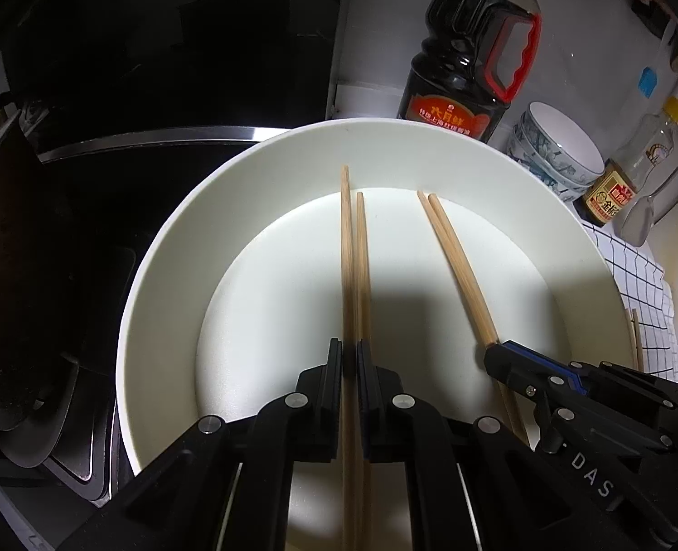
Roughly how far is the large white plate seen at x=176, y=264 from the dark soy sauce bottle seen at x=467, y=65 in the actual scene? Roughly is fine.
24 cm
Roughly how far is the point at x=310, y=495 from the point at x=551, y=318 in the actual scene? Roughly is fine.
21 cm
Roughly how far is the point at x=156, y=155 from the point at x=302, y=416 in the actual scene? Roughly is fine.
31 cm
Roughly how far is the point at x=243, y=288 from the point at x=264, y=399 in the actual scene? Roughly is fine.
6 cm
